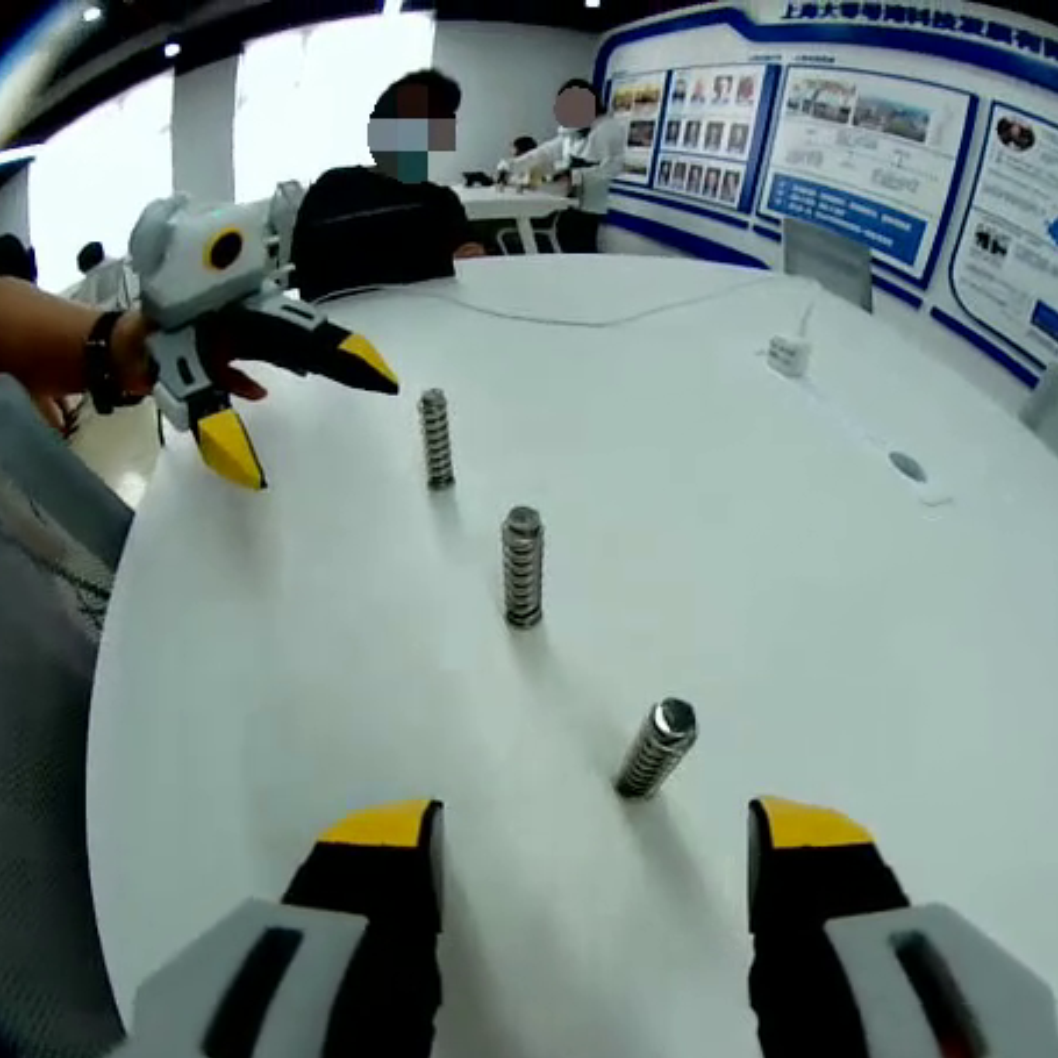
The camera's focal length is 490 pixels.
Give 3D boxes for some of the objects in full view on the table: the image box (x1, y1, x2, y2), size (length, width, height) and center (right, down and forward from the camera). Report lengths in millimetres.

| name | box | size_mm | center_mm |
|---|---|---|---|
| silver metal spring | [614, 698, 698, 800] | [14, 13, 58] | [35, 71, 135] |
| silver metal spring | [502, 507, 544, 628] | [14, 11, 56] | [-2, 19, 191] |

